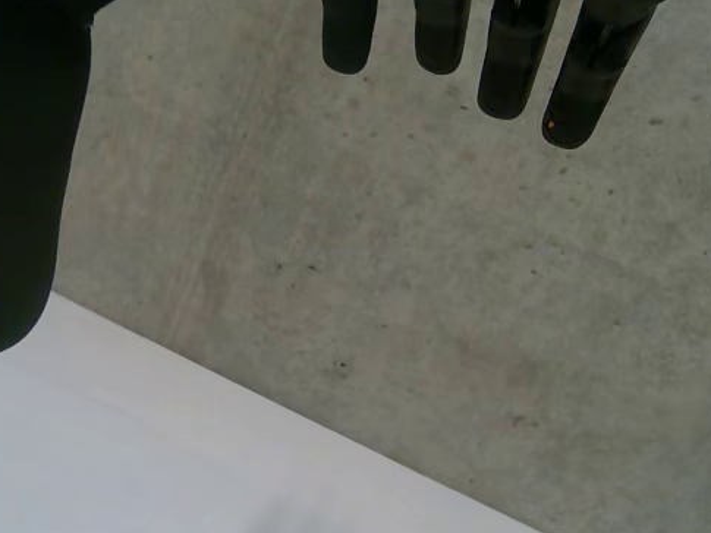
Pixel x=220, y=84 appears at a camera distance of 25.7 inches.
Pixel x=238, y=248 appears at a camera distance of 26.5 inches.
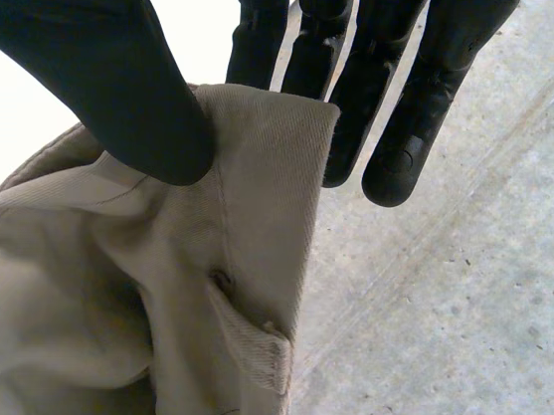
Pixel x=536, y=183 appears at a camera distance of 24.7 inches.
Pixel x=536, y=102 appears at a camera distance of 25.9 inches.
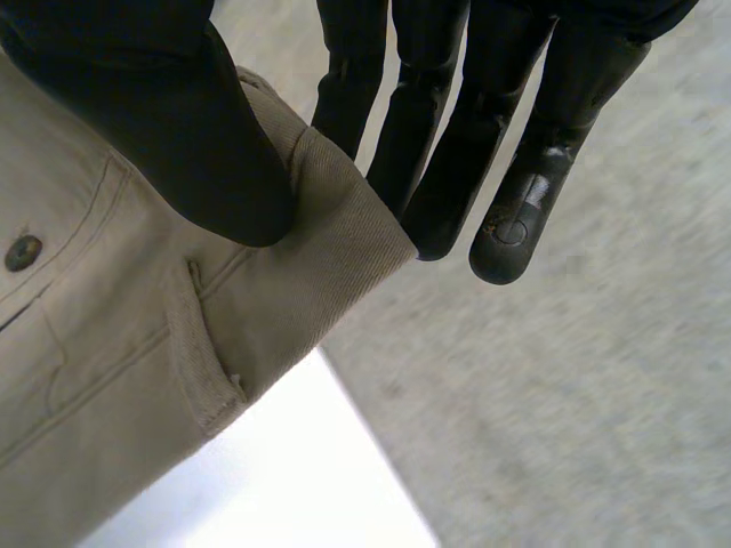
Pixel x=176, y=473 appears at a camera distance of 15.8 inches.
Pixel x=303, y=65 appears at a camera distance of 30.5 inches.
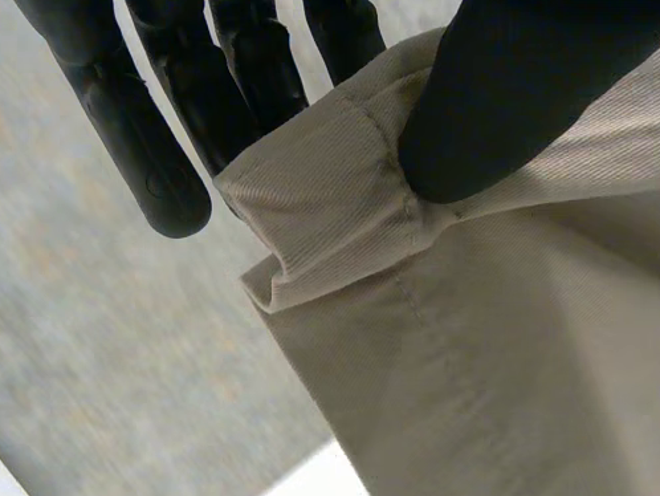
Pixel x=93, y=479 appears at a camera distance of 25.6 inches.
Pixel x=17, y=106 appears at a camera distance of 24.1 inches.
